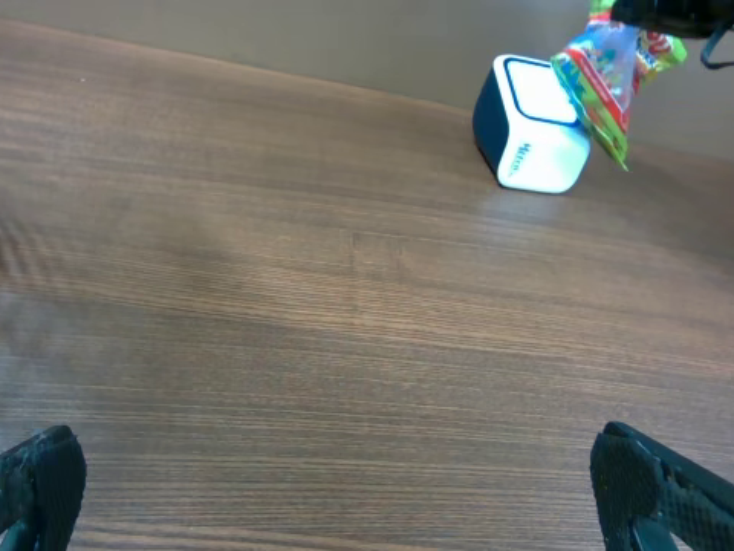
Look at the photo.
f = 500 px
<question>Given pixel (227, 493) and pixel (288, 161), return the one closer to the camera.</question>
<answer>pixel (227, 493)</answer>
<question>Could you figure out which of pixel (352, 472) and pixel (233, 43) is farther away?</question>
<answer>pixel (233, 43)</answer>
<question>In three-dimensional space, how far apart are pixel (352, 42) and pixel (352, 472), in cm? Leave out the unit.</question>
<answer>47.8</answer>
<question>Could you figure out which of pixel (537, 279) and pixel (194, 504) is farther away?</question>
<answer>pixel (537, 279)</answer>
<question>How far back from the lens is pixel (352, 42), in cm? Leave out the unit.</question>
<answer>55.8</answer>
